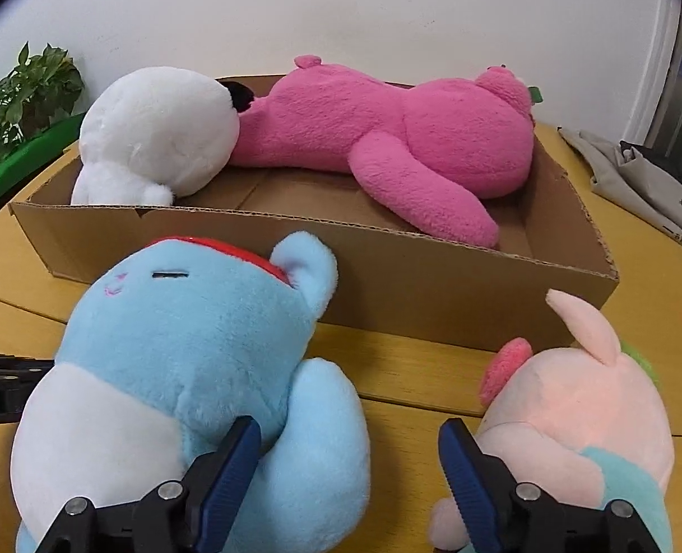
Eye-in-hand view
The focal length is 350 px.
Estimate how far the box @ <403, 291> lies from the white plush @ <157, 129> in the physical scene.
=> Roughly 21.8 cm.
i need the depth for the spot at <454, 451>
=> I'd say 9.0 cm.
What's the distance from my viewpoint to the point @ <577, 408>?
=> 8.7 cm from the camera.
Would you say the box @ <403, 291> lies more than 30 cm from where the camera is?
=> No
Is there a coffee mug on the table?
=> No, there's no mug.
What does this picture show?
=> Plush toys on a yellow wooden table, some of them lying in an open cardboard box, with gripper fingers in the foreground.
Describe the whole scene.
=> An open cardboard box on a yellow wooden table holds a white plush toy and a pink one lying down. In front of the box are a blue and white plush and a light pink plush in blue-green, with dark gripper fingers near them. A leafy green plant, a pale wall and some grey cloth are in the background.
